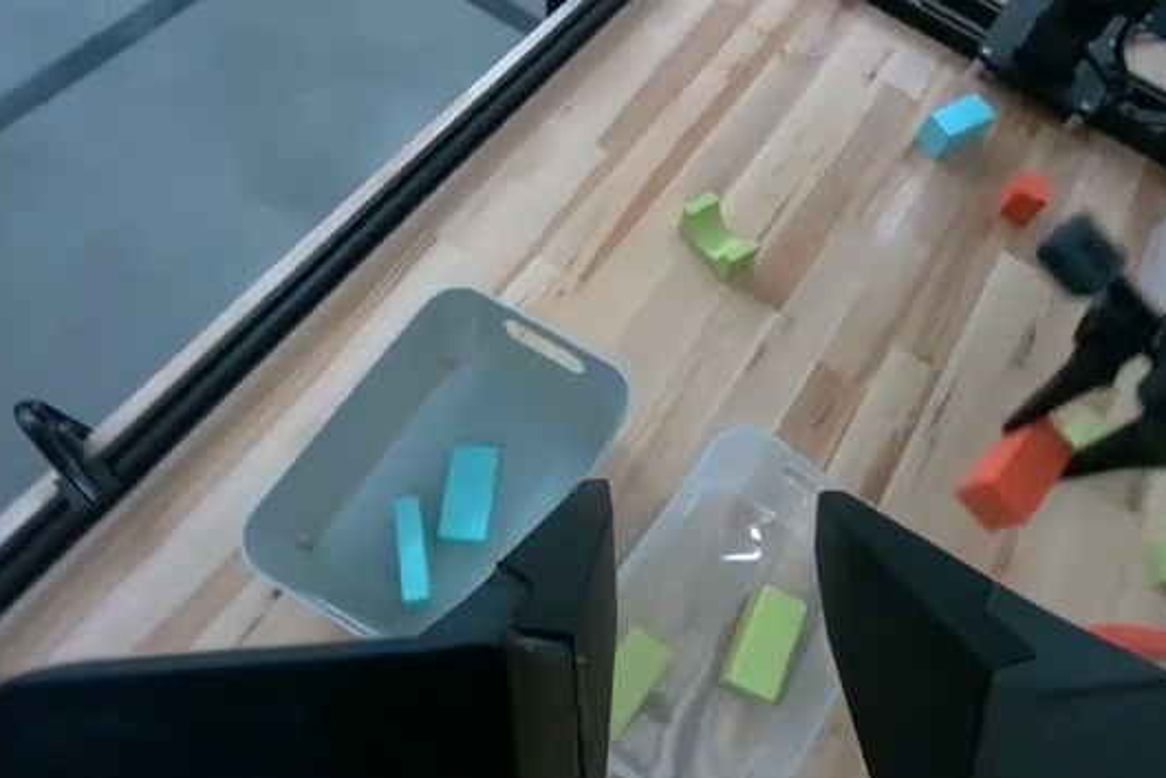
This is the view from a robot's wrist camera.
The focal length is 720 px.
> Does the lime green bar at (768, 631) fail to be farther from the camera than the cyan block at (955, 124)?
yes
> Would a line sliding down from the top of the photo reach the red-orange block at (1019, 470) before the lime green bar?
yes
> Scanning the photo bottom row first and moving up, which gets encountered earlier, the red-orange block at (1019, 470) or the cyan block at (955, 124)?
the red-orange block
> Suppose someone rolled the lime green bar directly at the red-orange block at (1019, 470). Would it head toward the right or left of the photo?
right
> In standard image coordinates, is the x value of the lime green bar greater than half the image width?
yes
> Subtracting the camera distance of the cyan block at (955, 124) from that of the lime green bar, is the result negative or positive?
negative
